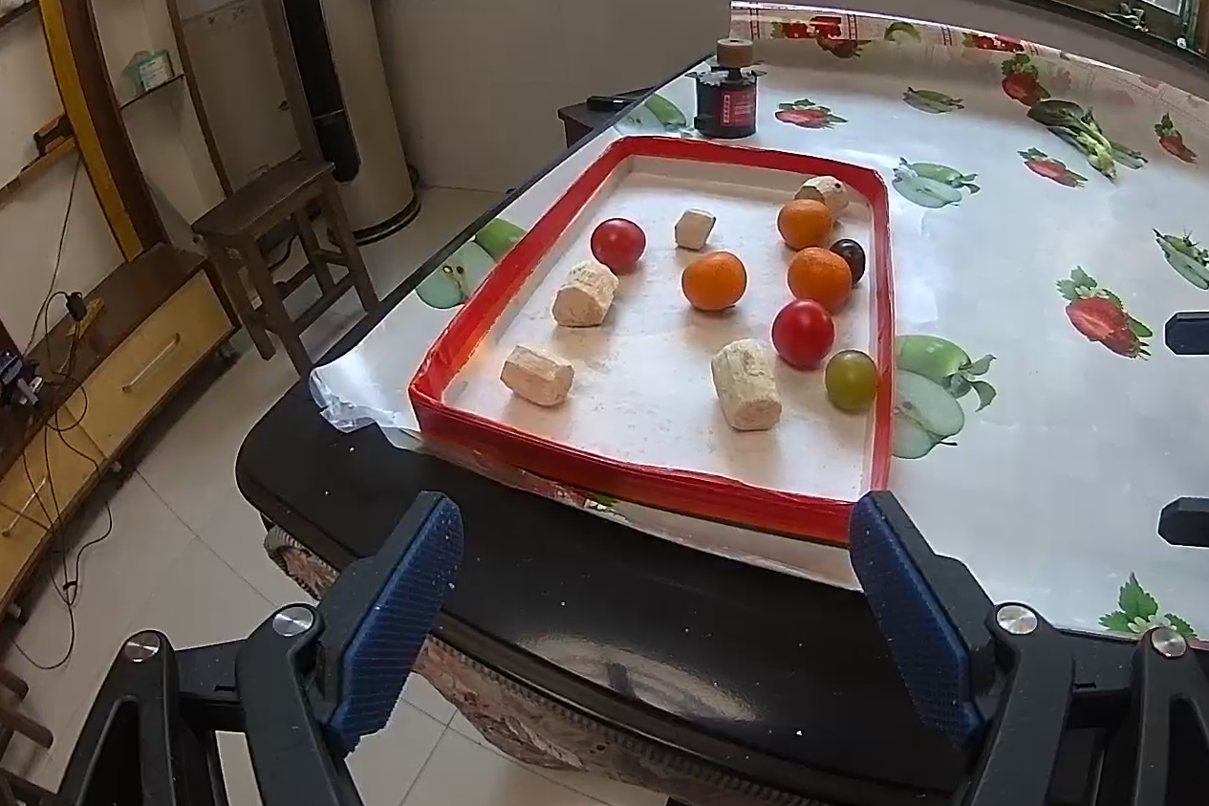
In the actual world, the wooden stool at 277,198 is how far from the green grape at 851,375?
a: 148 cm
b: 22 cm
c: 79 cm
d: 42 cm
a: 148 cm
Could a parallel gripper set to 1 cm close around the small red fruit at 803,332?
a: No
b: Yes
a: No
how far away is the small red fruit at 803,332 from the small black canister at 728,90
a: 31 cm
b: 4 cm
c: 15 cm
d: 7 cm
a: 31 cm
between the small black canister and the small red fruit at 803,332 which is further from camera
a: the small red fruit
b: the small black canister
b: the small black canister
